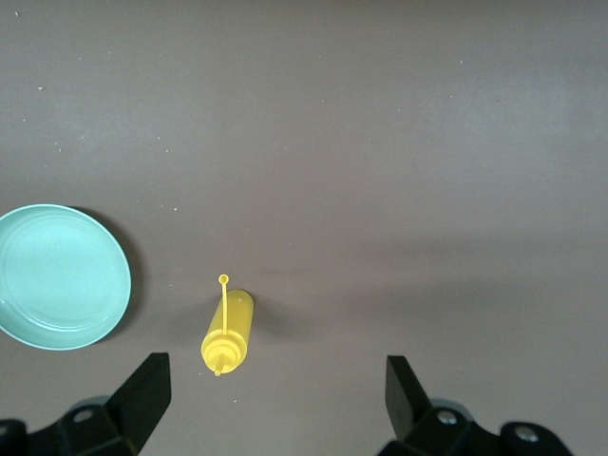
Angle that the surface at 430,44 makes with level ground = 0°
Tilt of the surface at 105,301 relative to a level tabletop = 11°
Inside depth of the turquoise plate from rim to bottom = 1.7 cm
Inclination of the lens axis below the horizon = 81°
